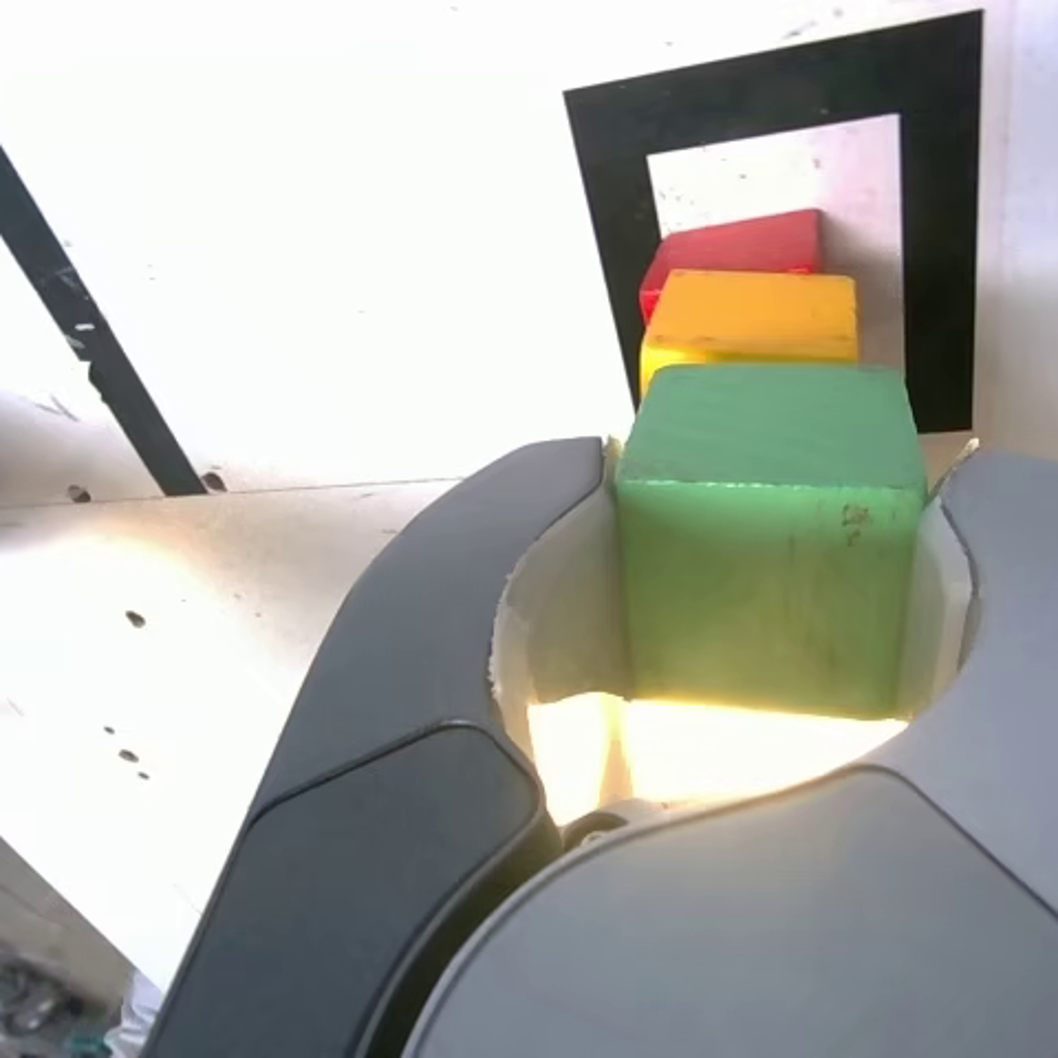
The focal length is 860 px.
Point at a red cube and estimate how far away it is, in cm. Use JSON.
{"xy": [763, 243], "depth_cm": 20.7}
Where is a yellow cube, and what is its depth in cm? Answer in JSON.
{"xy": [715, 318], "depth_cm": 17.0}
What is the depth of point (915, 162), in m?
0.207
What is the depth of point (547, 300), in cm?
24.7
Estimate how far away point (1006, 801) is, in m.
0.060
